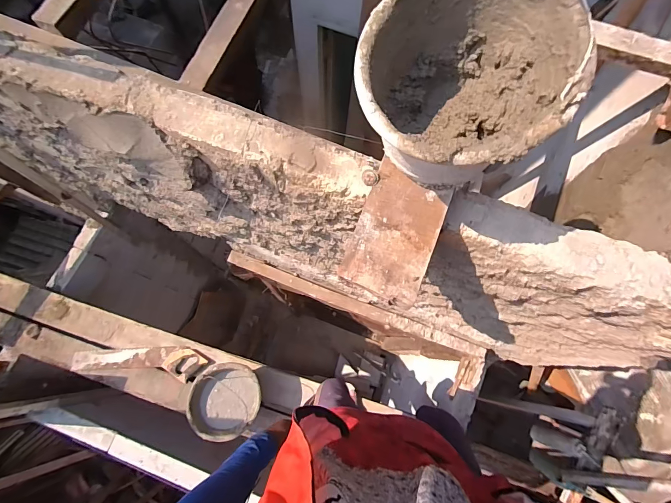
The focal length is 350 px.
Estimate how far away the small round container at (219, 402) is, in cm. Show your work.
Edge pixels: (223, 362), (223, 442)
Physical size ≈ 27.7 cm
Size in the image = 442 - 362 = 80 px
Distance from the camera = focal length * physical size / size in the image = 350 * 27.7 / 80 = 121.2 cm
